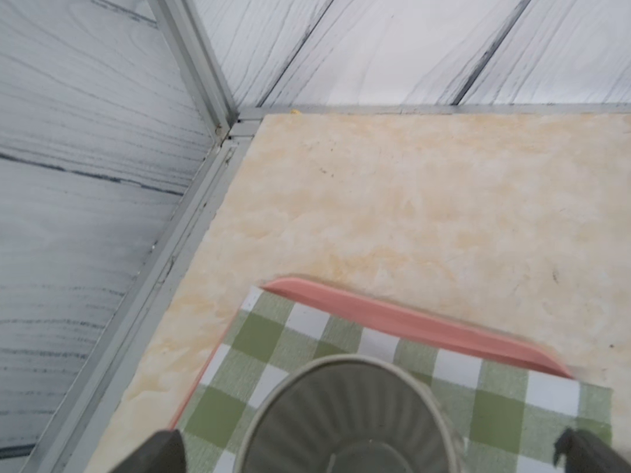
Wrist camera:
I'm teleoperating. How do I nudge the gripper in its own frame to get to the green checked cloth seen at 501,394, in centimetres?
8 centimetres to the right, then 9 centimetres down, then 9 centimetres forward

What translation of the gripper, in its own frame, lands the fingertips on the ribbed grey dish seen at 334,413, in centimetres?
1 centimetre to the left, then 8 centimetres down, then 7 centimetres forward

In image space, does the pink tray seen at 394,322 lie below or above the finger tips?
Above

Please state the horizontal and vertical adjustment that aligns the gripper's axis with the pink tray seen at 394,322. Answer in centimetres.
2 centimetres to the right, then 8 centimetres down

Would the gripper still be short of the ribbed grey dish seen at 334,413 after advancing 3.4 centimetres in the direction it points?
Yes

